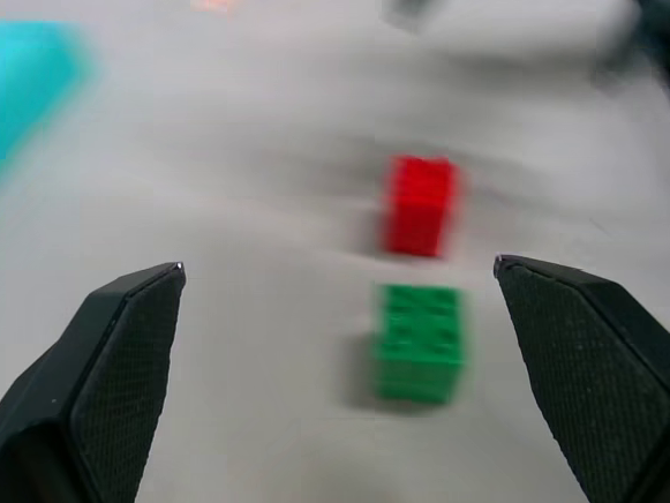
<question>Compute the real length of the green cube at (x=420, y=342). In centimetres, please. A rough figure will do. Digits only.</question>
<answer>4</answer>
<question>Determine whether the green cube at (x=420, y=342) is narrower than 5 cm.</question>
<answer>Yes.</answer>
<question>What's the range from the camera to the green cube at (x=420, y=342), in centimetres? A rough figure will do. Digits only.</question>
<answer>15</answer>
